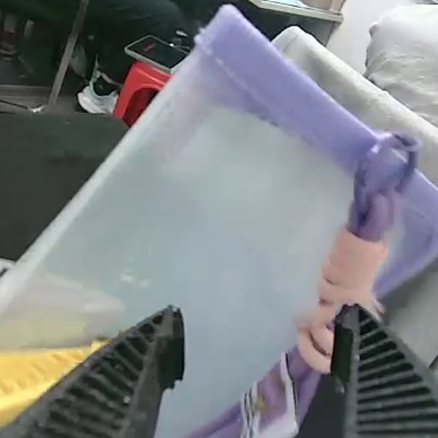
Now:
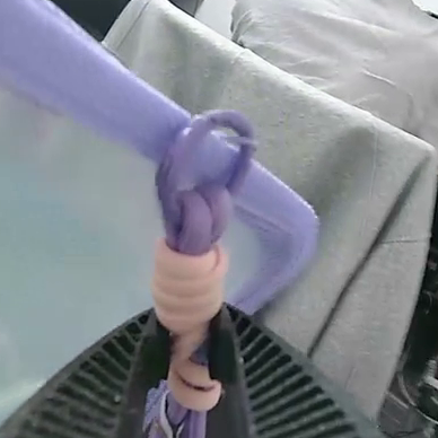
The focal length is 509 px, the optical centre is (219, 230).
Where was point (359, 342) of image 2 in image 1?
out of view
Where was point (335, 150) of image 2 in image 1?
out of view
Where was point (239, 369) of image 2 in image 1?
on the gripper
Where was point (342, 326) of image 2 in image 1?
out of view
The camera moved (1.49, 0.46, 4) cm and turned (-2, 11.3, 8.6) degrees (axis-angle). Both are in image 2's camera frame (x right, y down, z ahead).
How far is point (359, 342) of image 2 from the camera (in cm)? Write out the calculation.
Same point in image 1: out of view, so can't triangulate
Depth ≈ 64.3 cm
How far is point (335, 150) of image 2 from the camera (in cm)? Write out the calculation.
Same point in image 1: out of view, so can't triangulate
Depth ≈ 56.5 cm
